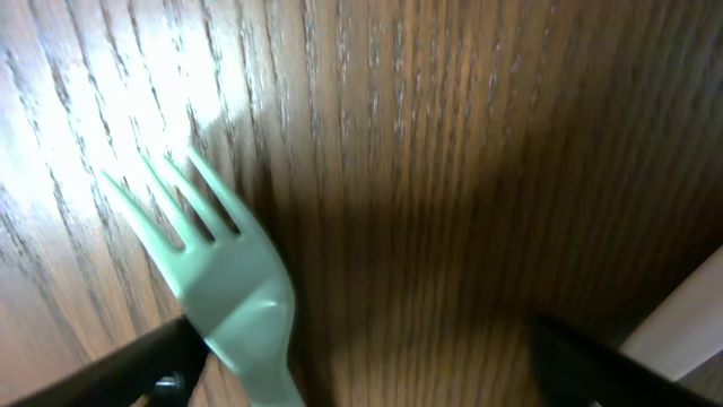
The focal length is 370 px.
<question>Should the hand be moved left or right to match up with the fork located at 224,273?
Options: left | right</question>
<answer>left</answer>
